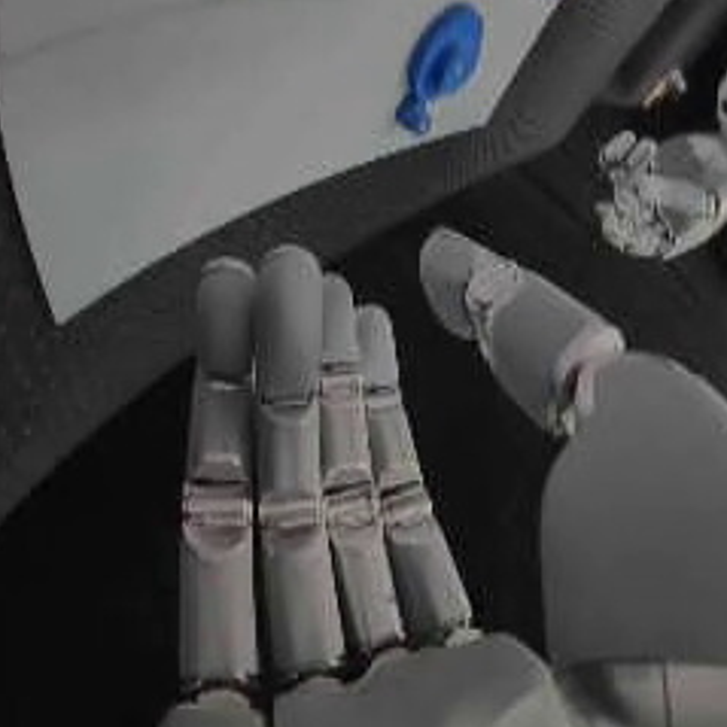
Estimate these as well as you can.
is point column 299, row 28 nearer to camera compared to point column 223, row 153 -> yes
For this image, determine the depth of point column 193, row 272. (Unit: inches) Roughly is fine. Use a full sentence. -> Measured from the camera, point column 193, row 272 is 10 inches away.
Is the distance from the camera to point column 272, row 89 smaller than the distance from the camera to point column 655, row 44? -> yes
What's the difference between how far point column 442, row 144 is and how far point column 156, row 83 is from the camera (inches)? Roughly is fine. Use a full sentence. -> The depth of point column 442, row 144 exceeds that of point column 156, row 83 by 9 inches.
